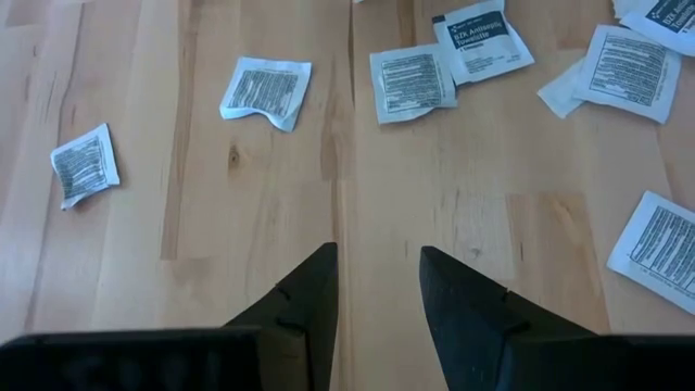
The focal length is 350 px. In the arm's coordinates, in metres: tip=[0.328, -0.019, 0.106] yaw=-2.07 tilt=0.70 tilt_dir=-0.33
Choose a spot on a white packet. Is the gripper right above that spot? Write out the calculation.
White packet: pixel (266, 90)
Going straight down, the gripper lands at: (393, 288)
Error right in the image ≈ -0.081 m
Error up in the image ≈ 0.134 m
Image right, in the arm's axes = (cos(yaw), sin(yaw)) = (cos(-2.07), sin(-2.07)) = (-0.479, -0.878)
Image up, in the arm's axes = (-sin(yaw), cos(yaw)) = (0.878, -0.479)
Move = error right * image right + error up * image up = -0.081 * (-0.479, -0.878) + 0.134 * (0.878, -0.479) = (0.156, 0.007) m
New position = tip + move = (0.328, -0.019) + (0.156, 0.007) = (0.484, -0.012) m
Length of the move = sqrt(0.156^2 + 0.007^2) = 0.156 m
Lined up (within 0.02 m)? 0.156 >= 0.02, so no
